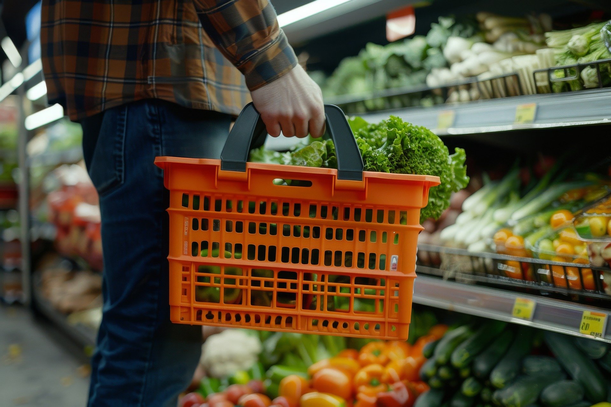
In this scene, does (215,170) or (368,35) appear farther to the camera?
(368,35)

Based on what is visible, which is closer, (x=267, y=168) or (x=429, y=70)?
(x=267, y=168)

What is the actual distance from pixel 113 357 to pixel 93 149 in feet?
1.59

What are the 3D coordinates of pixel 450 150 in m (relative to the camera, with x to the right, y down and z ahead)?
(0.64, -0.24, 2.09)

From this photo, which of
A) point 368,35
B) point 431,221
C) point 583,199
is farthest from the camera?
point 368,35

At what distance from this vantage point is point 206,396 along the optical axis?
1.86 m

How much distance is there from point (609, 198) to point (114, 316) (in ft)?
3.94

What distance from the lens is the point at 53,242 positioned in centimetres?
378

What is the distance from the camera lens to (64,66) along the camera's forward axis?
3.39 ft

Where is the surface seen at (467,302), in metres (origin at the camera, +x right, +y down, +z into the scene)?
(0.47, 0.29, 1.38)

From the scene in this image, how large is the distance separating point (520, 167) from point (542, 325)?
85 cm

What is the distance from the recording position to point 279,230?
846 mm

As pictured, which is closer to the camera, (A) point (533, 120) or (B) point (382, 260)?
(B) point (382, 260)

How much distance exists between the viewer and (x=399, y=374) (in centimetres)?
169

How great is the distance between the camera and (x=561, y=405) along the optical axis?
1.29m

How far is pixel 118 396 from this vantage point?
1.01 m

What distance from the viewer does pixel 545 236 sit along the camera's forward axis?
141cm

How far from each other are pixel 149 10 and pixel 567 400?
56.3 inches

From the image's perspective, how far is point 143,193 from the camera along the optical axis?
98 centimetres

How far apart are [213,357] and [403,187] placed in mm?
1505

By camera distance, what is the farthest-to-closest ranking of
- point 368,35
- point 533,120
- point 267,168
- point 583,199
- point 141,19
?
point 368,35 > point 583,199 > point 533,120 > point 141,19 > point 267,168

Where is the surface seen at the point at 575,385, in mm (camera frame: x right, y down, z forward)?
(743, 501, 1301)

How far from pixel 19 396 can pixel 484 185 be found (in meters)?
2.33
